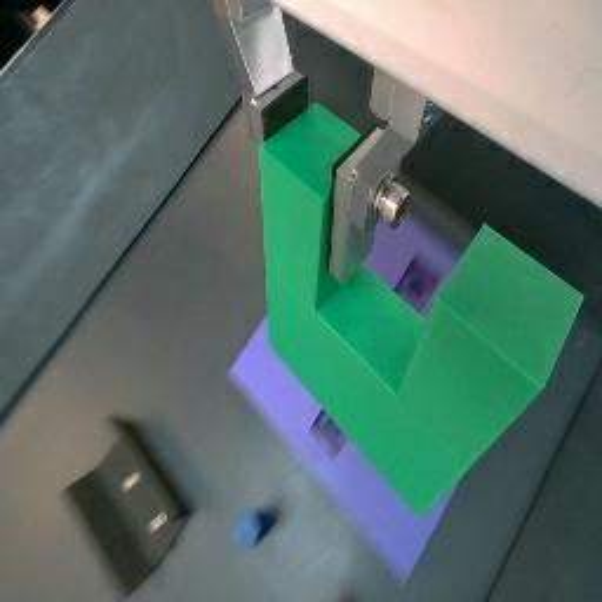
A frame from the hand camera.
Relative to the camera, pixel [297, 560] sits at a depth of 0.394 m.
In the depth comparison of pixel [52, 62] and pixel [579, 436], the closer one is pixel [579, 436].
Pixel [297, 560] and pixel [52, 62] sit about 0.545 m from each other.
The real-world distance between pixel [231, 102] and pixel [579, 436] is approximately 0.544 m.
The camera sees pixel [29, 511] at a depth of 0.454 m.
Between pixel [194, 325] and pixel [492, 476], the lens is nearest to pixel [492, 476].
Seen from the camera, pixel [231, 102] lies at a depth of 0.561 m.
